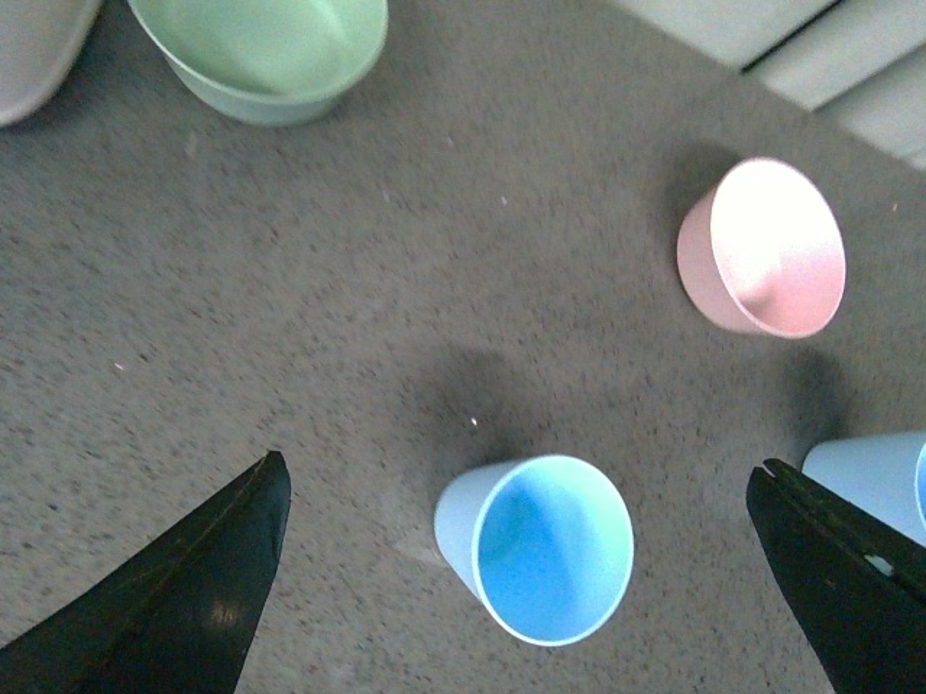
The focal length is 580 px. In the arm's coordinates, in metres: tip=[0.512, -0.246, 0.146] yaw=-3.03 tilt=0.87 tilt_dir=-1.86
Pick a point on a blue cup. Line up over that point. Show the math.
Blue cup: at (536, 534)
Going straight down, the gripper lands at: (295, 493)
Error right in the picture ≈ 0.120 m
Error up in the picture ≈ -0.017 m
Picture right, in the arm's axes = (cos(yaw), sin(yaw)) = (cos(-3.03), sin(-3.03)) = (-0.994, -0.111)
Picture up, in the arm's axes = (-sin(yaw), cos(yaw)) = (0.111, -0.994)
Move = error right × picture right + error up × picture up = 0.120 × (-0.994, -0.111) + (-0.017) × (0.111, -0.994) = (-0.121, 0.004) m
Goal = tip + move = (0.512, -0.246) + (-0.121, 0.004) = (0.391, -0.242) m
Distance to move = √((-0.121)² + 0.004²) = 0.121 m
Lined up before moving (within 0.02 m)? 0.121 ≥ 0.02, so no
